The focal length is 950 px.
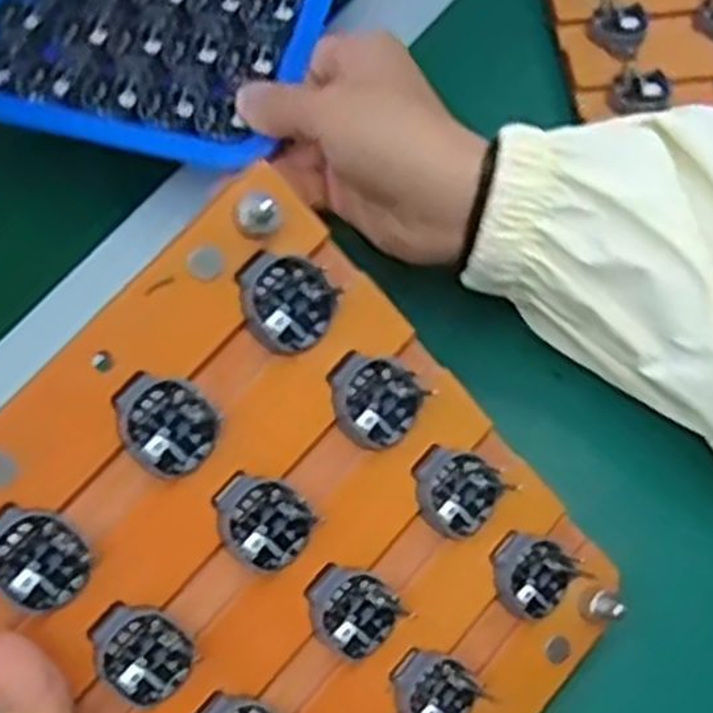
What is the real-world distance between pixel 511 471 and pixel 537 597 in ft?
0.14

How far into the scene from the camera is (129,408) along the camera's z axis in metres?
0.26

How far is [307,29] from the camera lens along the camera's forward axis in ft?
1.37

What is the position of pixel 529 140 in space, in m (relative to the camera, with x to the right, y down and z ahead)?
(0.062, -0.076, 0.358)

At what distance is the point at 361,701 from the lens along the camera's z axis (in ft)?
0.93

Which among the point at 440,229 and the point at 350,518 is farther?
the point at 440,229

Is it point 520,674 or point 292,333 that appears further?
point 520,674

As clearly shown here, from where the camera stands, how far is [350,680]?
11.19 inches

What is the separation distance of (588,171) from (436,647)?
0.17 meters

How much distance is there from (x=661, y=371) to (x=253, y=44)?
226mm

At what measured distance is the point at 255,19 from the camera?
43.8 centimetres

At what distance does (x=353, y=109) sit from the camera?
364 millimetres

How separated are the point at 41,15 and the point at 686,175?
29.2 cm

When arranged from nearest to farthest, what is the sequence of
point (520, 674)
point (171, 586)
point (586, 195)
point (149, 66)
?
point (171, 586)
point (520, 674)
point (586, 195)
point (149, 66)

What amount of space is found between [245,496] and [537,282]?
149 mm

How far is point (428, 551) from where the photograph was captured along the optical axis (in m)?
0.29

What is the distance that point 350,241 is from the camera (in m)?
0.40

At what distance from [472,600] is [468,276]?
130 mm

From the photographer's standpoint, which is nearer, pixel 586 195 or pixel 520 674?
pixel 520 674

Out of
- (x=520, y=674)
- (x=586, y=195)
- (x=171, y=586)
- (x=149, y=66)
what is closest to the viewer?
(x=171, y=586)

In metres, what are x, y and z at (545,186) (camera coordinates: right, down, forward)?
(0.066, -0.059, 0.348)

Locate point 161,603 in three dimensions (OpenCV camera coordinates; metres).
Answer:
(-0.056, 0.070, 0.261)

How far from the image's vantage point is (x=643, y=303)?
1.139 ft
